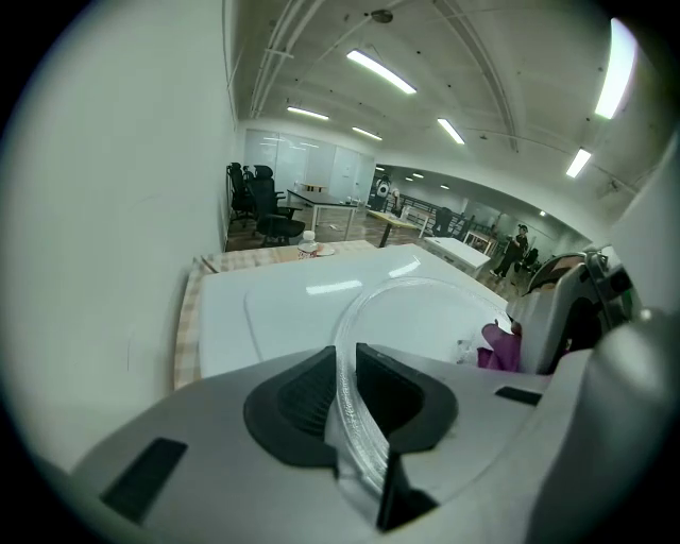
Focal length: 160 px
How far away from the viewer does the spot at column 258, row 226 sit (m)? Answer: 1.715 metres
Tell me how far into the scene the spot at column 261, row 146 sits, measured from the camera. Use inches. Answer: 141.8 inches
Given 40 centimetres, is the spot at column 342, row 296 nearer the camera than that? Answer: yes
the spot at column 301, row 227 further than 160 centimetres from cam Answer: yes
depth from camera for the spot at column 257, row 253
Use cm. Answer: 68.8 centimetres
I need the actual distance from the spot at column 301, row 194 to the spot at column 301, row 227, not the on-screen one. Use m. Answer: 0.736 metres
